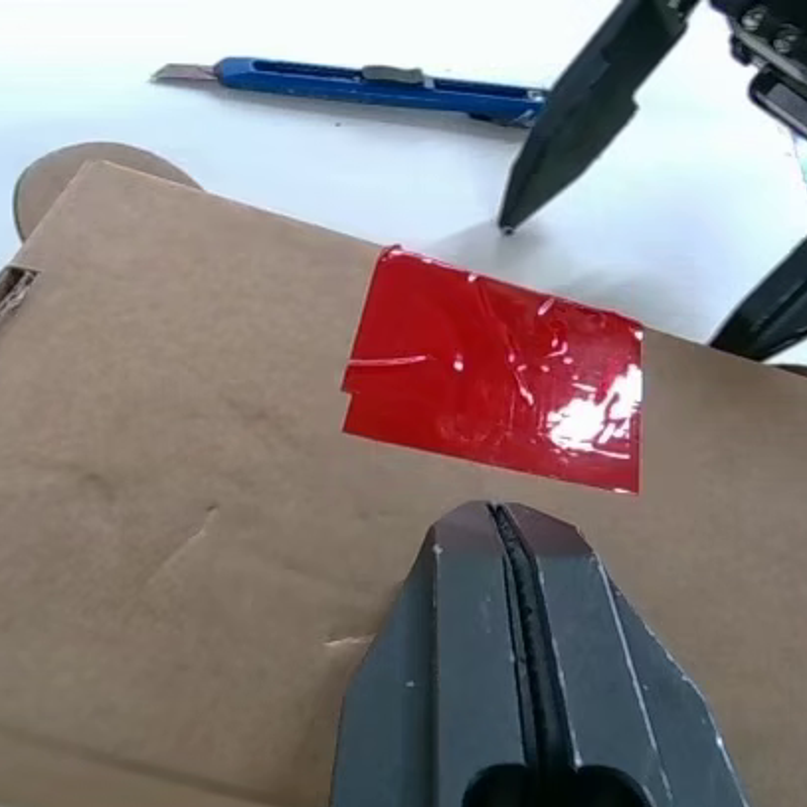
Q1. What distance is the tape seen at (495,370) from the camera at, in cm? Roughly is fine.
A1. 13 cm

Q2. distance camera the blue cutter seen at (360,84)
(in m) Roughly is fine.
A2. 0.25 m

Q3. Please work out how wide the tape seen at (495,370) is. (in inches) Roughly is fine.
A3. 2 in

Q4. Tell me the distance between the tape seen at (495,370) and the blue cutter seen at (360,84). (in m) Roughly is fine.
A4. 0.17 m

